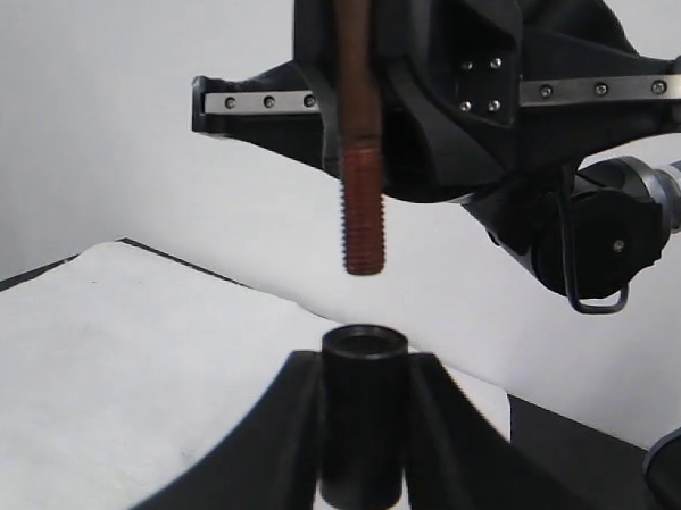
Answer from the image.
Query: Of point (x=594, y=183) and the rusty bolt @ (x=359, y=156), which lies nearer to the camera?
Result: Pretty sure it's the rusty bolt @ (x=359, y=156).
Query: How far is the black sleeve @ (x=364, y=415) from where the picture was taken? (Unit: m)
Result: Maybe 0.104m.
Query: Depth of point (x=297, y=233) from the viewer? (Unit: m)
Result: The camera is 0.758m from point (x=297, y=233).
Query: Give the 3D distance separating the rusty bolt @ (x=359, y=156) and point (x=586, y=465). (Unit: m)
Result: 0.640m or so.
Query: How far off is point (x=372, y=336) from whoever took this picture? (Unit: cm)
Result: About 11.0cm.
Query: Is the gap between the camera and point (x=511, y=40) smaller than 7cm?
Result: no
